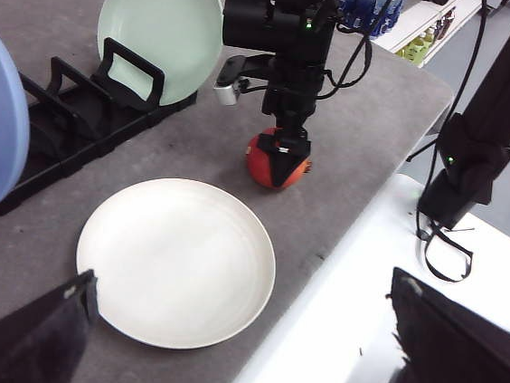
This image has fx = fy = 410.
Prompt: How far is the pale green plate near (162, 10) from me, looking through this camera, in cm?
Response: 59.4 cm

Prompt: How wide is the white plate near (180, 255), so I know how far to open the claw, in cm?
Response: 20.1 cm

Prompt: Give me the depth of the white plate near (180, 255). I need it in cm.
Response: 45.1 cm

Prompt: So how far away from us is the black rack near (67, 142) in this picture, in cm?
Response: 48.5 cm

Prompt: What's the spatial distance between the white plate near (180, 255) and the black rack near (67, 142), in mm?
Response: 191 mm

